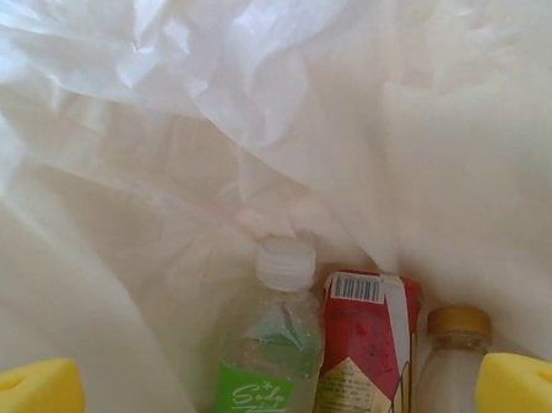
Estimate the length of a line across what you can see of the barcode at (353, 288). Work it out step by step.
True size ≈ 2.8 cm
Edge pixels: (335, 287), (381, 290)
Size in pixels = √((381 − 335)² + (290 − 287)²) = 46 px
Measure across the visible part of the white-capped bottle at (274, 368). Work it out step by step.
True size ≈ 5.2 cm
Edge pixels: (222, 359), (316, 376)
Size in pixels = √((316 − 222)² + (376 − 359)²) = 96 px
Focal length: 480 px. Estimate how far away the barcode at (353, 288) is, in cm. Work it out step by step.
Depth = focal length × true size / size in pixels = 480 × 2.8 / 46 = 29.2 cm
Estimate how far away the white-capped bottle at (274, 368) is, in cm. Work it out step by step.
Depth = focal length × true size / size in pixels = 480 × 5.2 / 96 = 26.0 cm
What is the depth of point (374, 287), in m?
0.305
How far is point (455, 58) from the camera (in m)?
0.165
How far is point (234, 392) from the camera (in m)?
0.259
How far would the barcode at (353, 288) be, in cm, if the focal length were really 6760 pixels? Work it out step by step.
Depth = focal length × true size / size in pixels = 6760 × 2.8 / 46 = 411.5 cm
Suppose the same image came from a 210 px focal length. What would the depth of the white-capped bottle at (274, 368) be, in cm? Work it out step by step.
Depth = focal length × true size / size in pixels = 210 × 5.2 / 96 = 11.4 cm
